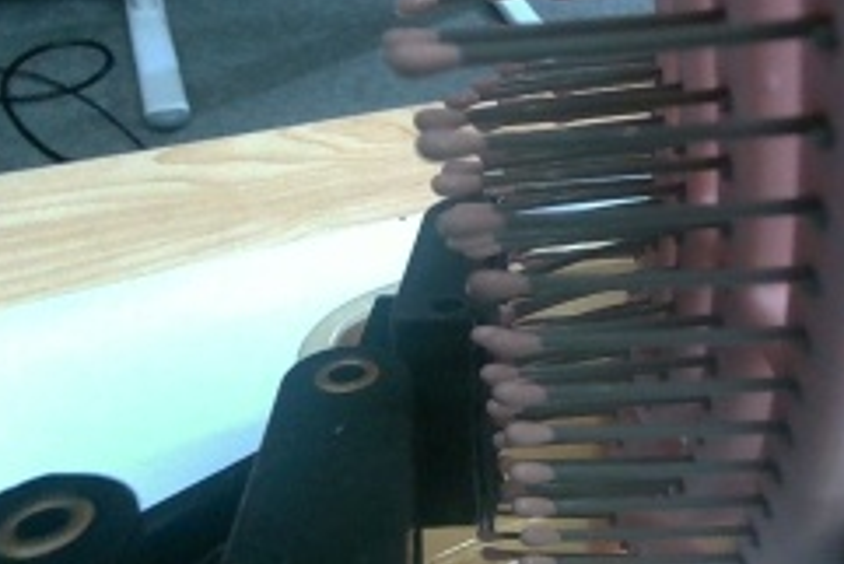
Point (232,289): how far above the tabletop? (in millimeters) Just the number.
0
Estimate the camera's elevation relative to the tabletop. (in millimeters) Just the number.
214
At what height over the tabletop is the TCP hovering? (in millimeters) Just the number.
132
